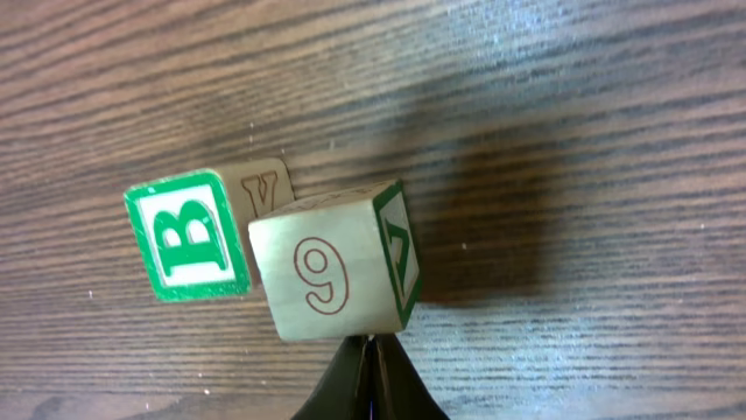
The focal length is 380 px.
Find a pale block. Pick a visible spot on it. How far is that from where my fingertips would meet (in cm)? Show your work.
Where the fingertips would meet: pixel (369, 347), depth ~ 9.5 cm
Pale block: pixel (192, 209), depth ~ 8.6 cm
Forward = object depth - fingertip depth = 8.6 - 9.5 = -0.9 cm
Right of the fingertips ~ -4.0 cm
Down from the fingertips ~ -3.5 cm
Straight-line distance = sqrt(forward**2 + right**2 + down**2) = sqrt((-0.9)**2 + (-4.0)**2 + (-3.5)**2) = 5.4 cm
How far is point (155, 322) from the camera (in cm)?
13.9
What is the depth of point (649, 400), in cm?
9.8
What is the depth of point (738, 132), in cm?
8.1
